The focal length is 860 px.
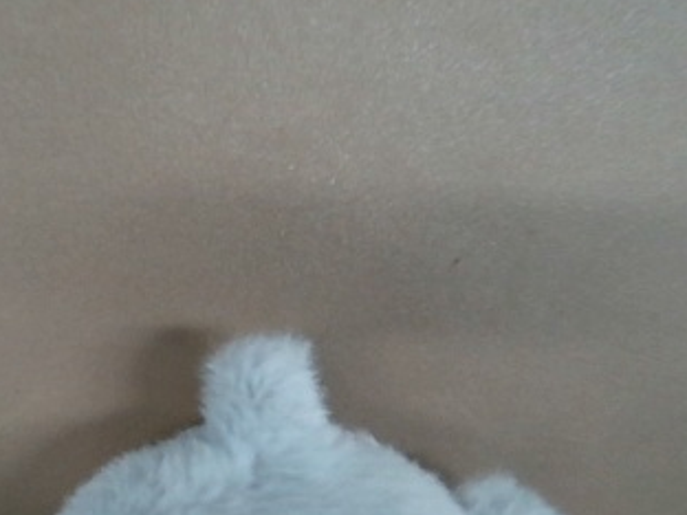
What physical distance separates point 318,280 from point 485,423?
5.3 centimetres

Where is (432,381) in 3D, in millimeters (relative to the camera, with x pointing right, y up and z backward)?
(20, -28, -193)

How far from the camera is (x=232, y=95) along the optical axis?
171 mm

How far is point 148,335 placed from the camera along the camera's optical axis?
0.171 m

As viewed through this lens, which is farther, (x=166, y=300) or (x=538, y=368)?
(x=538, y=368)

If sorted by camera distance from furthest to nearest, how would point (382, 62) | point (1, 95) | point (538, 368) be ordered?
point (538, 368)
point (382, 62)
point (1, 95)

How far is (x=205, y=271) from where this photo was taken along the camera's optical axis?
17.3cm

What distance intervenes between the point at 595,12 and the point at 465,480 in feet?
0.348

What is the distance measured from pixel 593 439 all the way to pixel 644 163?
2.54 inches

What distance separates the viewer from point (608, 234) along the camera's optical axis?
0.202m

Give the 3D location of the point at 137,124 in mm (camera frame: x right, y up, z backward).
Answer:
(-40, 26, -166)

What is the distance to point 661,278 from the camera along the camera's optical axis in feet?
0.683

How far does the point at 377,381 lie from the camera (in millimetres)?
188

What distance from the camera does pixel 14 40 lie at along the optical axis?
15.7 cm

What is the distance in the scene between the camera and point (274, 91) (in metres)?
0.174

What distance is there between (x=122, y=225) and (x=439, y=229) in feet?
0.221

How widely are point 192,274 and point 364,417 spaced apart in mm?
50

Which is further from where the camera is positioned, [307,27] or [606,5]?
[606,5]

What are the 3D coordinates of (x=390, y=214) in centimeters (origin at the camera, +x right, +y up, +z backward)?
(0.9, 0.9, -18.5)

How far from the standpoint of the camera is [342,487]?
0.152m

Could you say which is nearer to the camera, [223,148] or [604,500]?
[223,148]

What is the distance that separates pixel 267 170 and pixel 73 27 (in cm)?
4.6

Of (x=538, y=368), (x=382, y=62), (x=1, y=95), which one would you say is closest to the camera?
(x=1, y=95)
